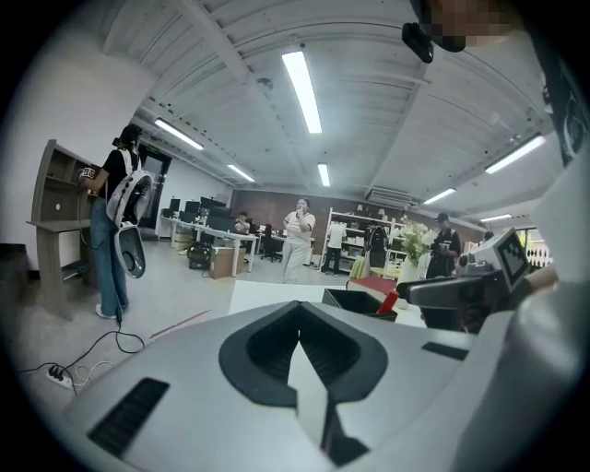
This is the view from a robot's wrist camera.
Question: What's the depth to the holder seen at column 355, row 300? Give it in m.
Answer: 0.23 m

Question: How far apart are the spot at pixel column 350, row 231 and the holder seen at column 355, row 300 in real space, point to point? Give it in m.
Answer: 4.35 m

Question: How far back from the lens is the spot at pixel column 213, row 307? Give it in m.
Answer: 1.35 m

